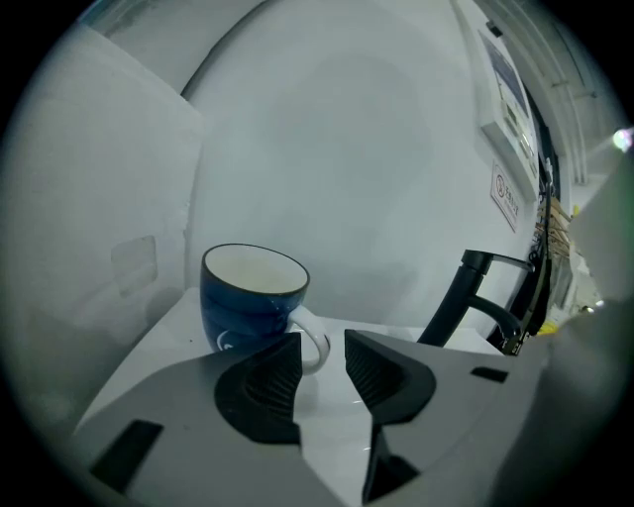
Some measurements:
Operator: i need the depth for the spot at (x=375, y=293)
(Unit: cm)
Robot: Approximately 25.2 cm.
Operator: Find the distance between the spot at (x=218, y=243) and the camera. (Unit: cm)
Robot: I'd say 19.9 cm.
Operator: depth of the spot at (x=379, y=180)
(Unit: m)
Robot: It's 0.209 m away.
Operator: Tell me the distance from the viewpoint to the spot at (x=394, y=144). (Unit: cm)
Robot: The camera is 19.6 cm from the spot at (x=394, y=144).
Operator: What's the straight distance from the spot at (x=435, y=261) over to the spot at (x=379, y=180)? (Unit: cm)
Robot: Straight line: 19.5 cm.
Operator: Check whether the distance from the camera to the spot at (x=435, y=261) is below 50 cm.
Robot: Yes
